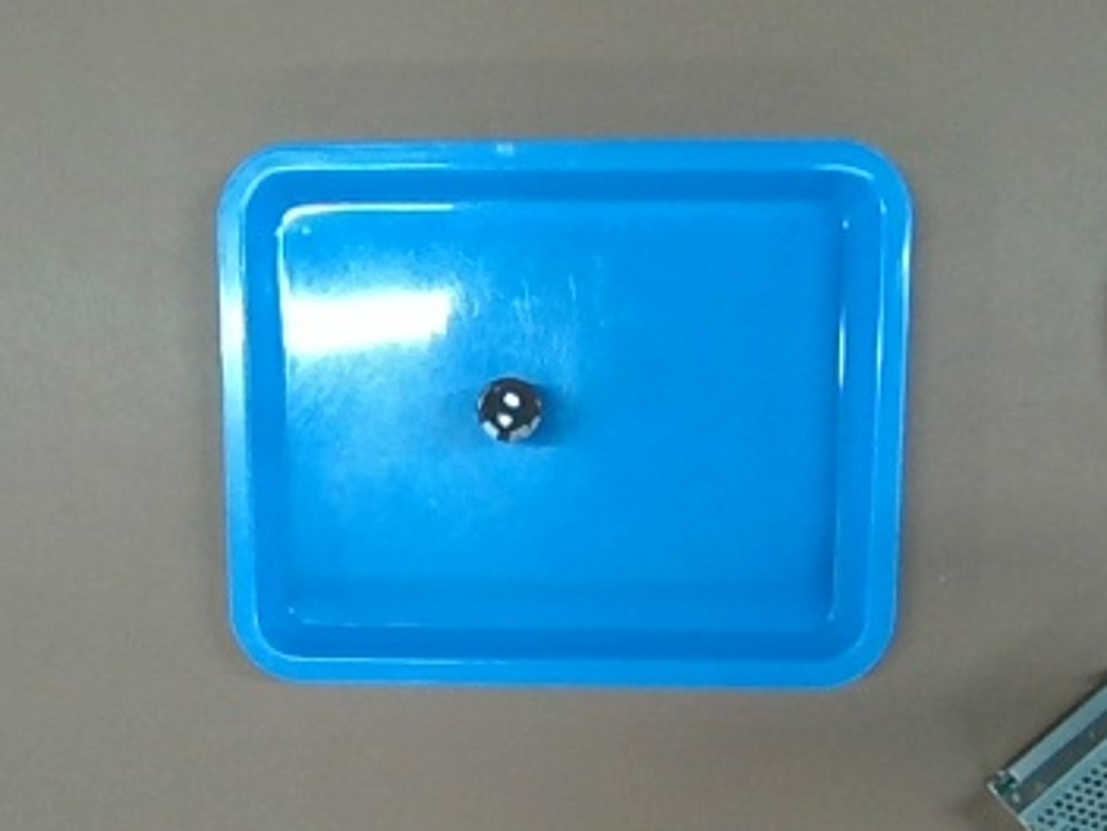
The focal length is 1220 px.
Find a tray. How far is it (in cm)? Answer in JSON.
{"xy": [341, 574], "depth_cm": 64.0}
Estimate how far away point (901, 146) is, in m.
0.60
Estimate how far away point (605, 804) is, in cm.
65.5
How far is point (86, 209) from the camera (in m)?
0.62
